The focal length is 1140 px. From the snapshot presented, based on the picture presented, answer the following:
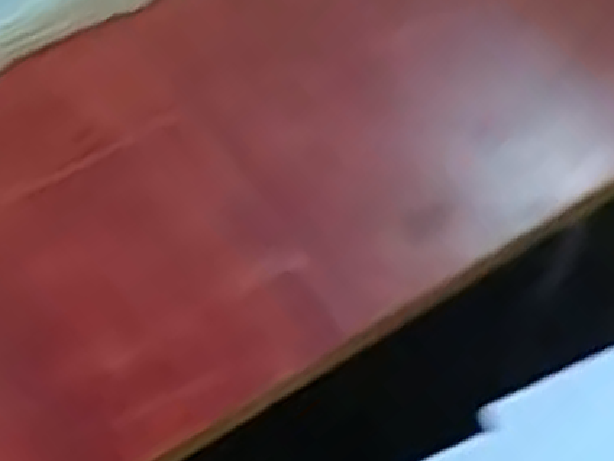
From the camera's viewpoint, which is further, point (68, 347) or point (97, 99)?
point (97, 99)

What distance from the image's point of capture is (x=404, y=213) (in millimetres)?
448

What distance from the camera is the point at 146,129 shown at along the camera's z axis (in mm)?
480

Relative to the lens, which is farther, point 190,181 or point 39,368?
point 190,181

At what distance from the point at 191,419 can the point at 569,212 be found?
16.8 centimetres

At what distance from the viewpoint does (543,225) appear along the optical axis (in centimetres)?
45.0

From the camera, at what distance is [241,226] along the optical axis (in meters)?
0.45

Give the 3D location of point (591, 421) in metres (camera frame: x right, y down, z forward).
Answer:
(0.109, 0.073, 0.437)

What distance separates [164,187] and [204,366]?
85 mm

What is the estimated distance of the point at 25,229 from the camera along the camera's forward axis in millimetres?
455

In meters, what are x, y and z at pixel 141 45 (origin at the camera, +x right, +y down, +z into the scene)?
(-0.074, -0.082, 0.512)

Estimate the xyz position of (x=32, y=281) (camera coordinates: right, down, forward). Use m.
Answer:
(-0.102, 0.019, 0.437)

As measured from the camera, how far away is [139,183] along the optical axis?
1.527 feet

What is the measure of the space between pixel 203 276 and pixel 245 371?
4.4cm

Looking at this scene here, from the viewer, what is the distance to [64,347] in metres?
0.42

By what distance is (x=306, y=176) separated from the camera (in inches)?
18.41

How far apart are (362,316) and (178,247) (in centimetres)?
7.8

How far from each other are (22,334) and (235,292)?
0.254ft

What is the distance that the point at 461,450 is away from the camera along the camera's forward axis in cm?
43.6

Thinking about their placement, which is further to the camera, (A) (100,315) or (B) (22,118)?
(B) (22,118)

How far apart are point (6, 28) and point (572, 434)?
29.2cm
